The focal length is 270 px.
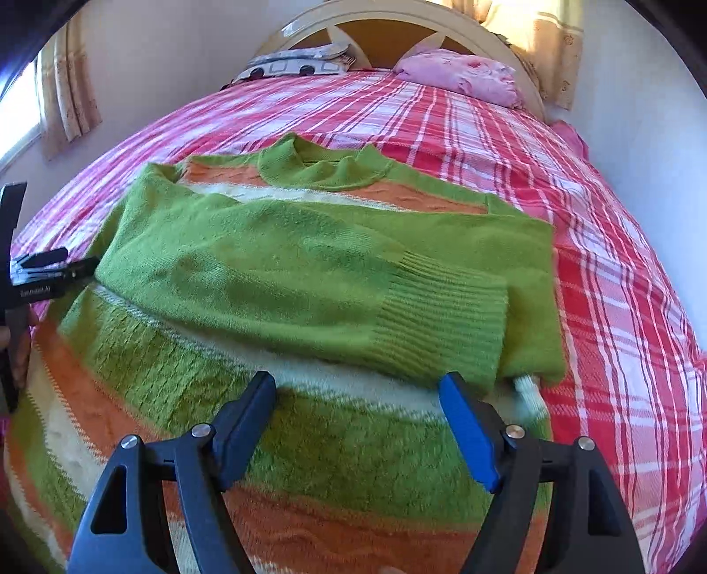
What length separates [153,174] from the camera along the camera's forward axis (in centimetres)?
23.0

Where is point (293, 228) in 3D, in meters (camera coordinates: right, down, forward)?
(-0.040, -0.048, 0.167)

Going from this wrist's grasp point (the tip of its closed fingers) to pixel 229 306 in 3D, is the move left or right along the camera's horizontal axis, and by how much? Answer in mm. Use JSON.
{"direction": "left", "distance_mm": 64}

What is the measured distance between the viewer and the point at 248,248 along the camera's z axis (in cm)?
15.0

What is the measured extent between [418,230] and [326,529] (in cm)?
18.1

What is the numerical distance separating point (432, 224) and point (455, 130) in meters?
0.35

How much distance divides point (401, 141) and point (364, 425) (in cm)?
33.5

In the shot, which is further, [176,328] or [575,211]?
[575,211]

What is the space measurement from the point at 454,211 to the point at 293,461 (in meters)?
0.22

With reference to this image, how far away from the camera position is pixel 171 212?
0.19 m

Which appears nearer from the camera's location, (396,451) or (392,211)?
(396,451)

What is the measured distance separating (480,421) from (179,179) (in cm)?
35.9

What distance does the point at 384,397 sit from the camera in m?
0.11

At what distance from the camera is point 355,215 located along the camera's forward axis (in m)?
0.19

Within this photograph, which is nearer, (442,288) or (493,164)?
(442,288)

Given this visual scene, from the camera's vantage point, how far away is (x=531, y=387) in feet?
0.35

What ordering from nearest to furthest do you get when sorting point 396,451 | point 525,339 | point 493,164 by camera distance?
1. point 396,451
2. point 525,339
3. point 493,164

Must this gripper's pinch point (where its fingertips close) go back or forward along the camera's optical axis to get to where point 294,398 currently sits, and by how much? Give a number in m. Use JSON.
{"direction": "back", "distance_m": 0.020}

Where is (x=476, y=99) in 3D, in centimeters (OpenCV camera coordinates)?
(47.3, -80.5, 75.9)

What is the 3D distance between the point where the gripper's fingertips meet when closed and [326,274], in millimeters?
57

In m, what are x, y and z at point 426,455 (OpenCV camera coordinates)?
(0.029, 0.062, 0.096)

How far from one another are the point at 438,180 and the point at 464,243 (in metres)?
0.11

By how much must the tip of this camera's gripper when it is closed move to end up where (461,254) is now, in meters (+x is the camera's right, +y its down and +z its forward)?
(0.069, -0.069, 0.039)

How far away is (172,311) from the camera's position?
0.12 metres

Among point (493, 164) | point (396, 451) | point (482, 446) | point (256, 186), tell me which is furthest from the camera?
point (493, 164)

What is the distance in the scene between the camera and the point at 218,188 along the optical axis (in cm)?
23.4

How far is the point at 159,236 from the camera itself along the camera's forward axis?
168 mm
